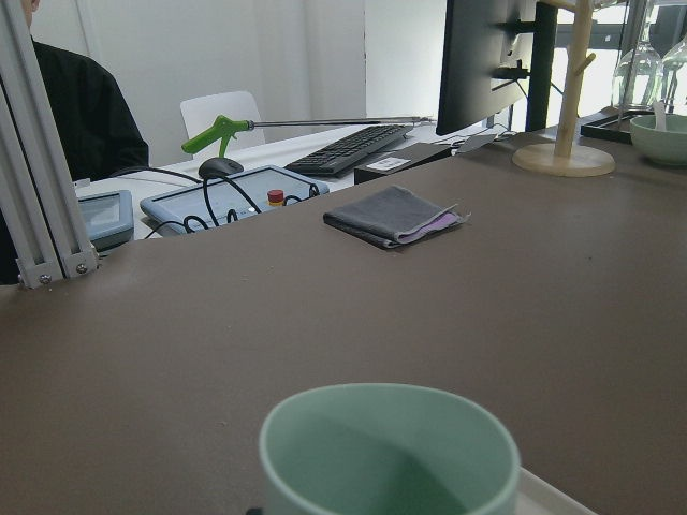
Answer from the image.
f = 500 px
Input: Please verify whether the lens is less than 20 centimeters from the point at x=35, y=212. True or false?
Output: false
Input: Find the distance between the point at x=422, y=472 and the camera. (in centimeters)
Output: Somewhere near 17 centimeters.
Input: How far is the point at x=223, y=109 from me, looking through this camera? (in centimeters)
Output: It's 216 centimeters away.
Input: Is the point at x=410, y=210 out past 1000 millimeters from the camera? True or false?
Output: false
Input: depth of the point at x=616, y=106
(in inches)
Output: Depth: 38 inches.
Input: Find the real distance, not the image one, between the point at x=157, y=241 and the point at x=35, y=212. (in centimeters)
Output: I'd say 13 centimeters.
